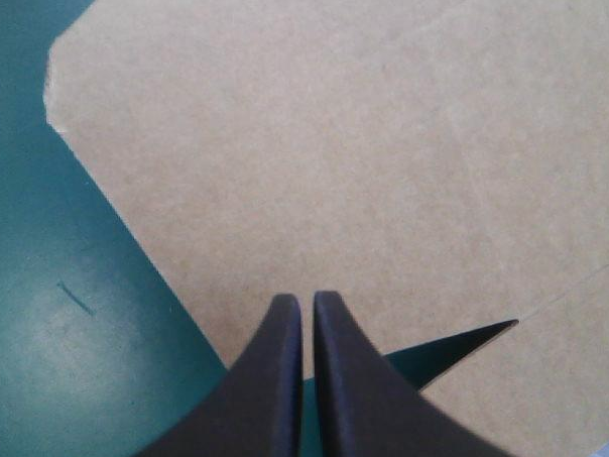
**Question:** If you stretched a string from the spot at pixel column 522, row 173 straight to the spot at pixel column 154, row 322, how long would it be in centimetres?
**Answer:** approximately 16.5 cm

**Question:** Using depth, how far is the spot at pixel column 446, row 295 from the spot at pixel column 49, row 265 in centimetres?
**Answer:** approximately 16.3 cm

**Question:** If you measured straight from the spot at pixel column 325, row 136 to the spot at pixel column 157, row 311 with a ruler, what would you get in centimetres?
**Answer:** approximately 10.1 cm

**Question:** distance from camera to the spot at pixel column 157, row 311 in centimetres?
**Answer:** approximately 21.2 cm

